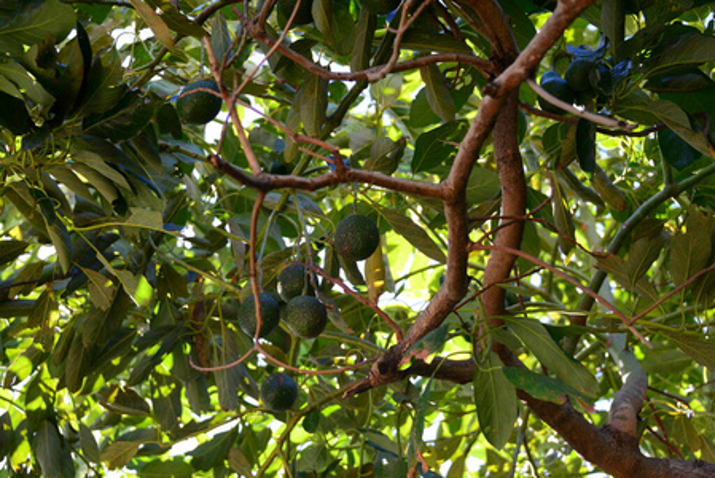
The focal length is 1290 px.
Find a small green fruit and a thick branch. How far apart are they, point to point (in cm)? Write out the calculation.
Small green fruit: at (199, 102), depth ≈ 235.0 cm
Thick branch: at (628, 391), depth ≈ 261.0 cm
Difference in the image plane ≈ 100.0 cm
Depth difference = 261.0 − 235.0 = 26.0 cm
Distance = √(difference in the image plane² + depth difference²) = √(100.0² + 26.0²) = 103.3 cm
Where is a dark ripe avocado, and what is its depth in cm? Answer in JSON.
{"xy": [265, 314], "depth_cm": 227.0}
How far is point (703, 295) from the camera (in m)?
2.363
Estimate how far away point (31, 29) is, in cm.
208.7
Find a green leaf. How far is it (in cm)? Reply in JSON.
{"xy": [494, 400], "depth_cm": 221.2}
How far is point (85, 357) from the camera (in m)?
2.715
